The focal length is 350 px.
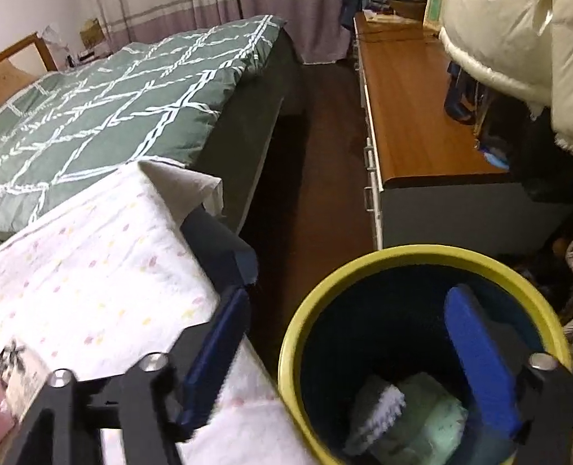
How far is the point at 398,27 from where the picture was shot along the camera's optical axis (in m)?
1.367

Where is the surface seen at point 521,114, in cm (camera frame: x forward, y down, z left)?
(44.6, -19.1, -37.8)

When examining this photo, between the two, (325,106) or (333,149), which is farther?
(325,106)

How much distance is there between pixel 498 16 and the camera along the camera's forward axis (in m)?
0.260

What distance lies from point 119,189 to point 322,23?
107.16 inches

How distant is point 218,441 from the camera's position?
0.182 meters

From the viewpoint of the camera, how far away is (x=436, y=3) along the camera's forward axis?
1.220 m

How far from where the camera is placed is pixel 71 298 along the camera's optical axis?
0.925 feet

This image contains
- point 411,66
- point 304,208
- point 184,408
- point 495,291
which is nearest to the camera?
point 184,408

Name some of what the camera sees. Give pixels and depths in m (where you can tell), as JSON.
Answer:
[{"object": "green bed", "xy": [93, 117], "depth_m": 1.180}, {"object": "wooden cabinet", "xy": [414, 117], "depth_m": 0.740}, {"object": "cloth-covered table", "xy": [82, 264], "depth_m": 0.310}, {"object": "small printed box", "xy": [17, 368]}, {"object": "white foam net", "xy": [378, 416]}]

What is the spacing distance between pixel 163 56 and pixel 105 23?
1.812 metres

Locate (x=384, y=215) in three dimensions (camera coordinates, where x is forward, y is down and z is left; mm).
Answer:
(646, -33, -187)

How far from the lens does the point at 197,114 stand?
3.024 feet

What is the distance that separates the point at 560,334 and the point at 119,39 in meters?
3.648

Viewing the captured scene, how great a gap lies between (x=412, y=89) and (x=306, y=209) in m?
0.783

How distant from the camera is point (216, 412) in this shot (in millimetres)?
194

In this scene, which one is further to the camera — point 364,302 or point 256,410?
point 364,302

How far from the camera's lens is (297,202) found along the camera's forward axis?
1576 mm
